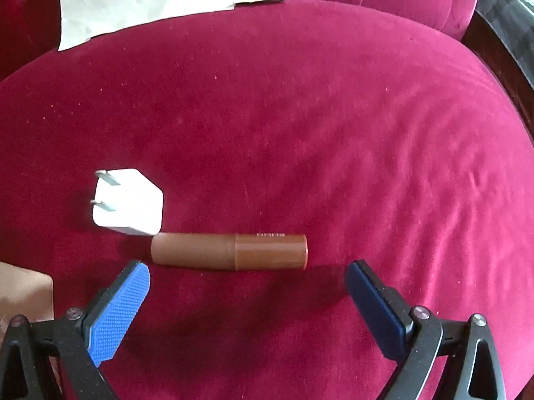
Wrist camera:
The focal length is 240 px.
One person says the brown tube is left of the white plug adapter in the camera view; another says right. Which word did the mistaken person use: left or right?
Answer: left
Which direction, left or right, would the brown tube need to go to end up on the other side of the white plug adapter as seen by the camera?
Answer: left
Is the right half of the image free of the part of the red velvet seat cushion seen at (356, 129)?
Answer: no
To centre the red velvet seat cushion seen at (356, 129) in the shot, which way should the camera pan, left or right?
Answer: right
